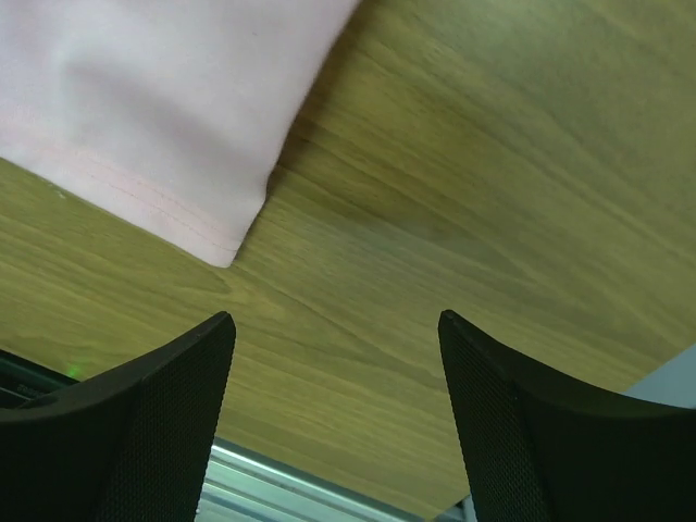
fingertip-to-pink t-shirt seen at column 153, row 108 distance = 10.2 centimetres
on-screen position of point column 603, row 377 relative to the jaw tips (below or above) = below
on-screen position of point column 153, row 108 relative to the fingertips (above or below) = above
